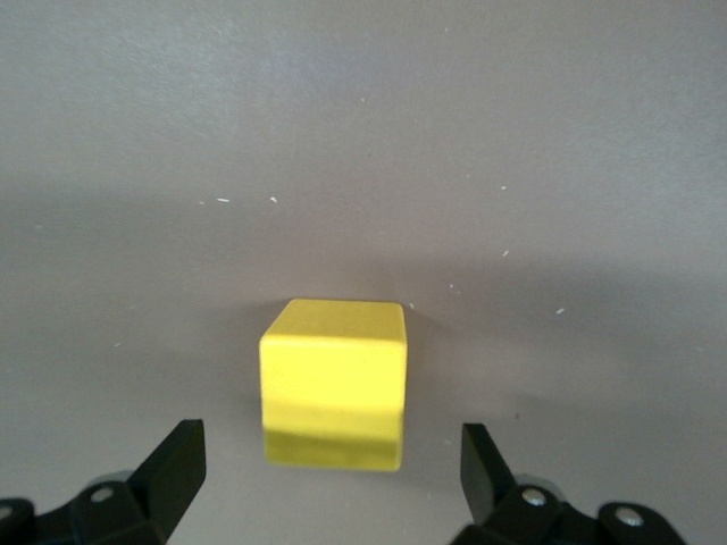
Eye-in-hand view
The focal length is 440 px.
The real width of the yellow block is roughly 4.8 centimeters.
The distance from the camera to the yellow block is 14.5 centimeters.
